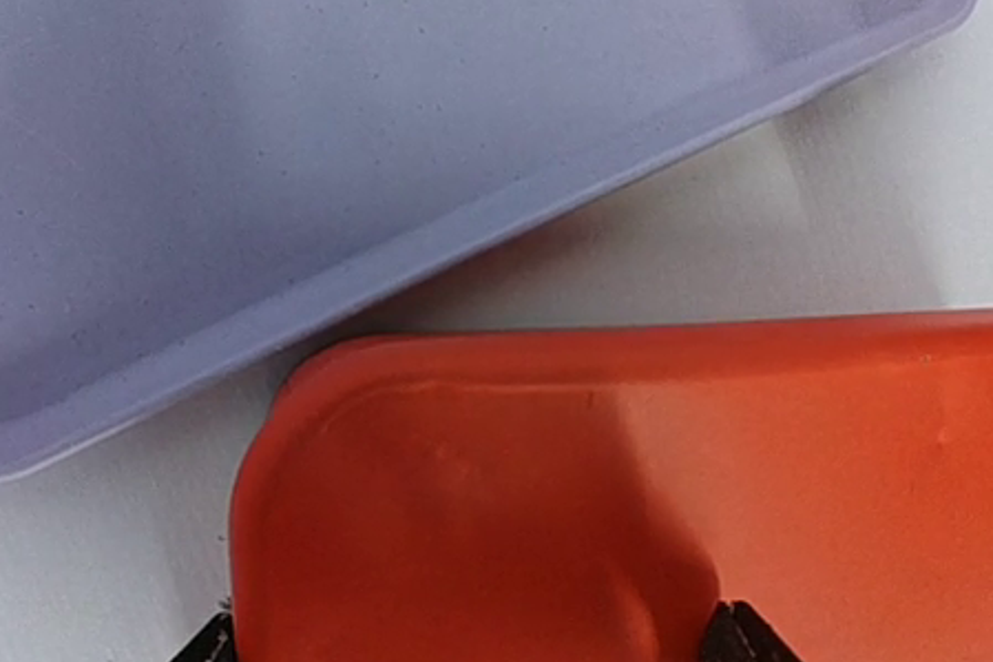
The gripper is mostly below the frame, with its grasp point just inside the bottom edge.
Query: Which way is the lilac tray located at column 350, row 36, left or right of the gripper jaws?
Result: Left.
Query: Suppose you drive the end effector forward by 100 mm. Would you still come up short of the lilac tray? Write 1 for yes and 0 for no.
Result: 0
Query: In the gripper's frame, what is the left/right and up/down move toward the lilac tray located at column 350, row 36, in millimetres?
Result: 26 mm to the left, 68 mm up.
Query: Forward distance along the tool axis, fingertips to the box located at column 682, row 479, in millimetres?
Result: Approximately 10 mm.
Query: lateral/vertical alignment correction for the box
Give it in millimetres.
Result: 26 mm to the right, 23 mm up.
